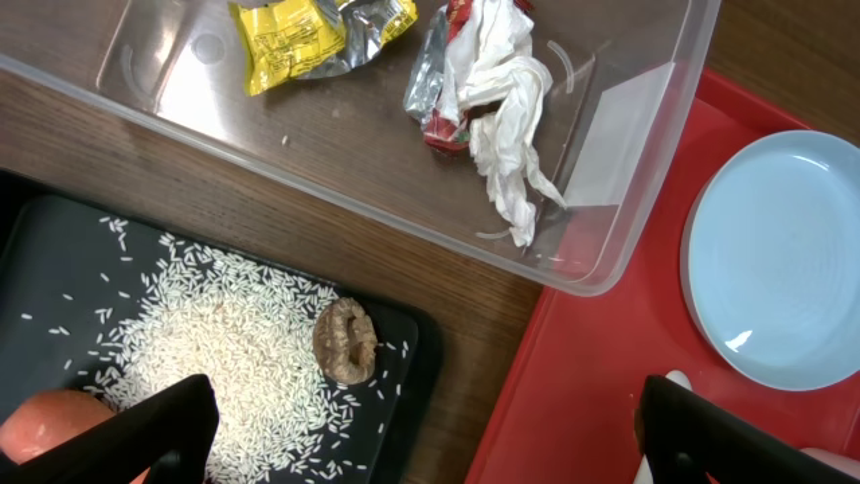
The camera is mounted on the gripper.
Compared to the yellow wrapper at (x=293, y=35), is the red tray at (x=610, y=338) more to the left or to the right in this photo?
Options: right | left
right

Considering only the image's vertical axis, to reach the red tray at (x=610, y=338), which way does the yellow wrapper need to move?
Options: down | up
down

